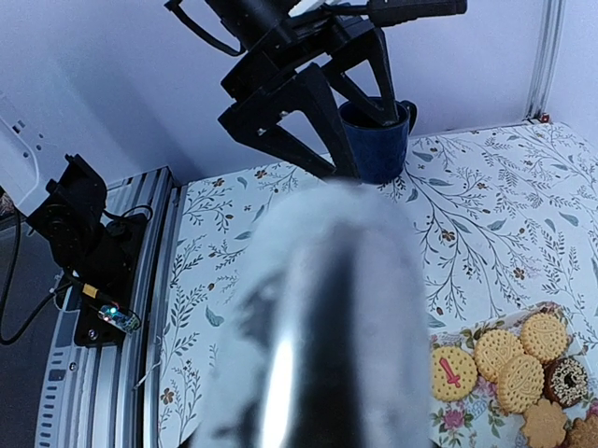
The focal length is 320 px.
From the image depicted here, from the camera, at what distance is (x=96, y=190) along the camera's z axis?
28.2 centimetres

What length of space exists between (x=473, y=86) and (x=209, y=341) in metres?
0.56

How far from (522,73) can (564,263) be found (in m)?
0.41

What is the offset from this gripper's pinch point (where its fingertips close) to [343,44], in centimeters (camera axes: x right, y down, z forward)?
(2.6, -16.5, 8.5)

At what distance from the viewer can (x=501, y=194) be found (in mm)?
352

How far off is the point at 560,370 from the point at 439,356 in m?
0.11

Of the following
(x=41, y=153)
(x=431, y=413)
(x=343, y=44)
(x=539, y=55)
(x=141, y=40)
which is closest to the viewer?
(x=343, y=44)

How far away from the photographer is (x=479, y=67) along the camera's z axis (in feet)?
1.47

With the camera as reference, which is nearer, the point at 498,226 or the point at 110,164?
the point at 498,226

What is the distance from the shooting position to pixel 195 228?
39.1cm

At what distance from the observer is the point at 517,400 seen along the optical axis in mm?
177

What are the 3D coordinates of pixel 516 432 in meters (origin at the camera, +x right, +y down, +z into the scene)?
(0.170, 0.165, 0.171)

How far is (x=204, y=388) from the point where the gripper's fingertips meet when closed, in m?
0.20

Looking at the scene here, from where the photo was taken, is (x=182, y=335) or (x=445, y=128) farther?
(x=445, y=128)

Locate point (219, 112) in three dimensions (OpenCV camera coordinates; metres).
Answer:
(-0.125, -0.169, 0.461)

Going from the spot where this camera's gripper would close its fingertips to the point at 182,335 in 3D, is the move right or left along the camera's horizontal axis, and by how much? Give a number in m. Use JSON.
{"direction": "left", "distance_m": 0.118}

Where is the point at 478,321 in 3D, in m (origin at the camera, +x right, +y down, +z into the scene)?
(0.163, 0.091, 0.250)

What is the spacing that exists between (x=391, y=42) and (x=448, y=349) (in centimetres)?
42.0

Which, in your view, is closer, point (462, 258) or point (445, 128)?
point (462, 258)

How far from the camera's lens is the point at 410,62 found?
438 mm

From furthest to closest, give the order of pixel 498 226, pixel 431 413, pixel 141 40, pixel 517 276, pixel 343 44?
1. pixel 141 40
2. pixel 498 226
3. pixel 517 276
4. pixel 431 413
5. pixel 343 44

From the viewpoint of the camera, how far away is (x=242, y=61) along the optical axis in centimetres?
16.3

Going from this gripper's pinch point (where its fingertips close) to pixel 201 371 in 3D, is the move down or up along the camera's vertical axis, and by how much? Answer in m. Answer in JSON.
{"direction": "down", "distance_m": 0.083}

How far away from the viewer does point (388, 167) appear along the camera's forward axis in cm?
37.5

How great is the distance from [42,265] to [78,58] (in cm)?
32.2

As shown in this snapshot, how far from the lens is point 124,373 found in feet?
0.85

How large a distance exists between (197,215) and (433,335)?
0.32 m
